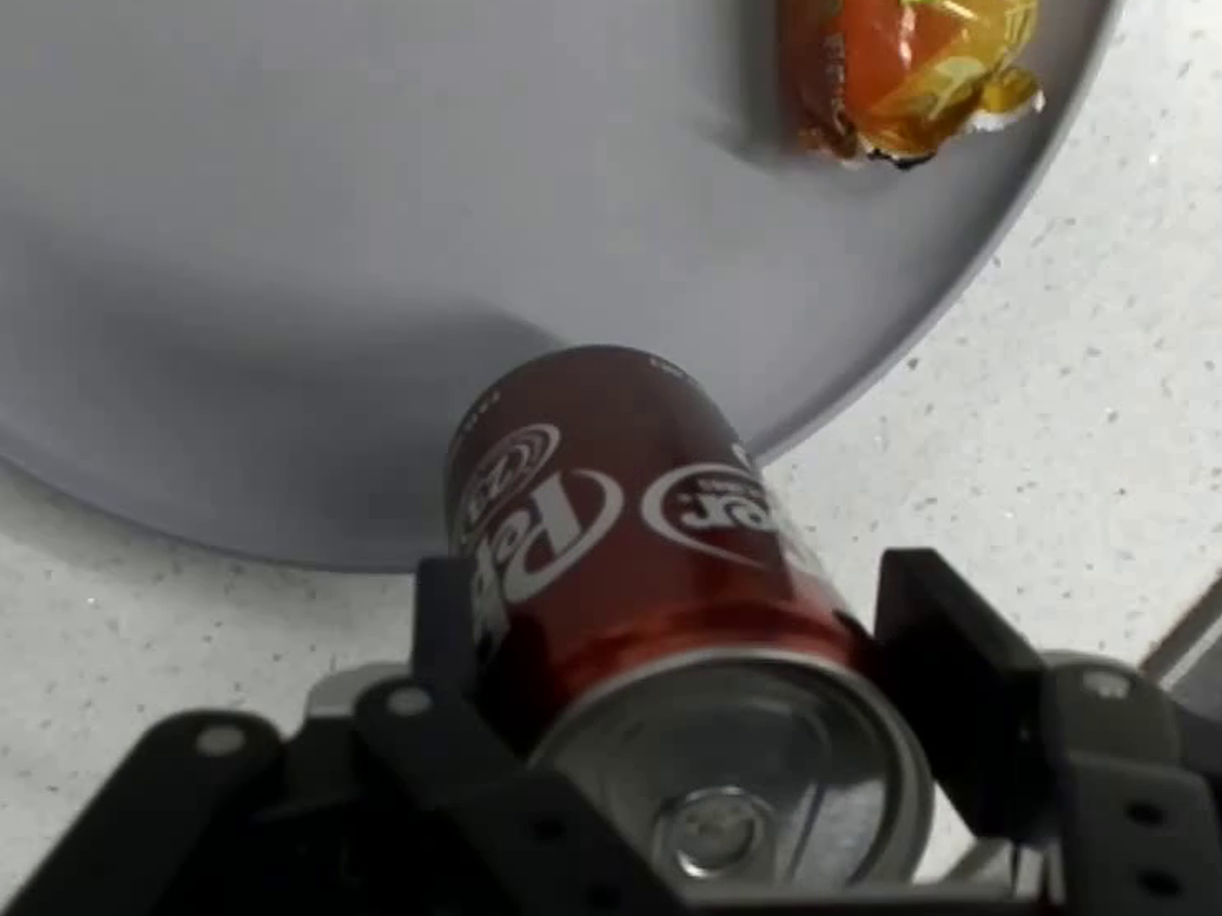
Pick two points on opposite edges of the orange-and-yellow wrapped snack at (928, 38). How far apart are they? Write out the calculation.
True size ≈ 4.2 cm
Edge pixels: (781, 38), (1031, 38)
Size in pixels = 1031 - 781 = 250 px
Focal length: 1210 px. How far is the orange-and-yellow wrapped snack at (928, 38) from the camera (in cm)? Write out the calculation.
Distance = focal length × true size / size in pixels = 1210 × 4.2 / 250 = 20.3 cm
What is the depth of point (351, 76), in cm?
23.0
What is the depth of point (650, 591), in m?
0.145
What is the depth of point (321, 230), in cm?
24.3
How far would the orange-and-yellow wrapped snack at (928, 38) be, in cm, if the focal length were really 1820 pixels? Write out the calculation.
Distance = focal length × true size / size in pixels = 1820 × 4.2 / 250 = 30.6 cm
